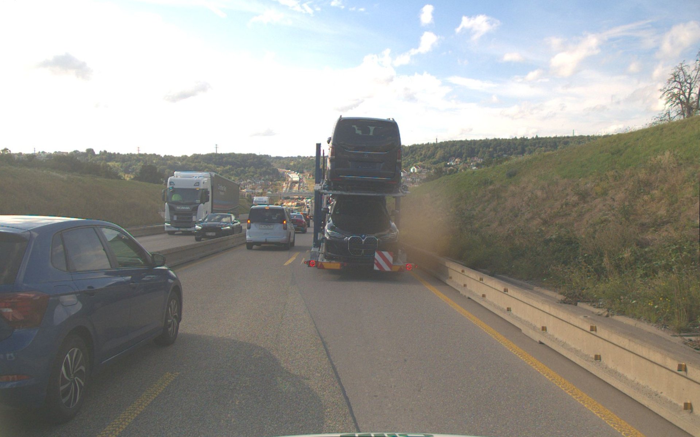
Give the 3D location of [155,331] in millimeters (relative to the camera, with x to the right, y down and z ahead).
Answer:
(-2073, 1149, 6103)

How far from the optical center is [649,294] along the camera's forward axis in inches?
345

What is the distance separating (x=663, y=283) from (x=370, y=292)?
17.5 feet

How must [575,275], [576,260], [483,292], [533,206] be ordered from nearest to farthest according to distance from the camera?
1. [483,292]
2. [575,275]
3. [576,260]
4. [533,206]

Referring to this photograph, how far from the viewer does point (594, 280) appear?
1169 centimetres

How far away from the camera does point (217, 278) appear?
555 inches

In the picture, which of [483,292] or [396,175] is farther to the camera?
[396,175]

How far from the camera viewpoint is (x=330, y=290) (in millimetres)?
12101

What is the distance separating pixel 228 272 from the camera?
616 inches

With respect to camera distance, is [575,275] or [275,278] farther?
[275,278]

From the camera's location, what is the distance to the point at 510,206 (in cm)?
3367

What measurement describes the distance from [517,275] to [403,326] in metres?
7.16

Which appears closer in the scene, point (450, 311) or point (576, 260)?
point (450, 311)

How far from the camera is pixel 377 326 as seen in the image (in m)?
8.31

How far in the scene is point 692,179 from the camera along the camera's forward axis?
20.2 meters

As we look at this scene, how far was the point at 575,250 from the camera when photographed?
44.0 ft

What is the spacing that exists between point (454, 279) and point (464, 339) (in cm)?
575

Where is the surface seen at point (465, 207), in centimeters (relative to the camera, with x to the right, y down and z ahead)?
(824, -53, 4421)

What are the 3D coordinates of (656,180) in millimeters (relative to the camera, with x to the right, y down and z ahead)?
(11240, -1228, 21976)

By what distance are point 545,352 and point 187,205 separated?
33.6 metres

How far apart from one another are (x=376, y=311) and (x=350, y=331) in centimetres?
165

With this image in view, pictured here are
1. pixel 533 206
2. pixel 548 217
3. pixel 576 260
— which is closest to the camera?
pixel 576 260

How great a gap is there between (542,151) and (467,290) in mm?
35430
